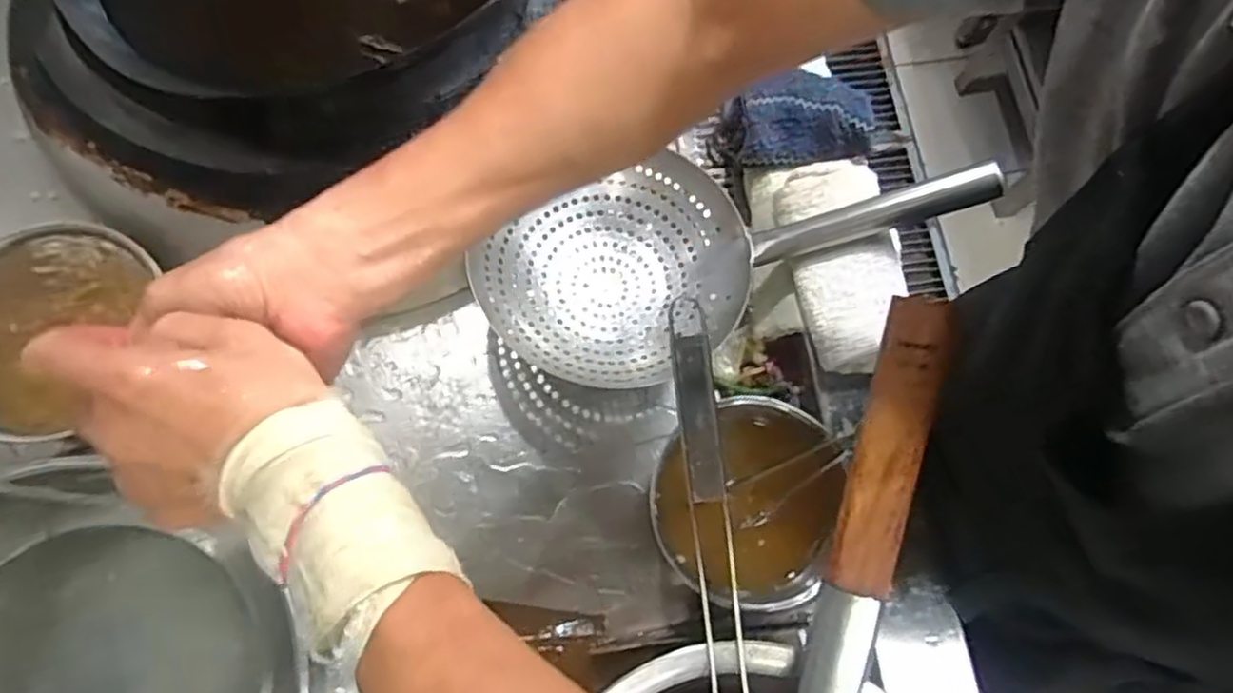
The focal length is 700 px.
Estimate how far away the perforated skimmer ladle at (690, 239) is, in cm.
60.1
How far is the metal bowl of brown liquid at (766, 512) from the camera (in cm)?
58.6
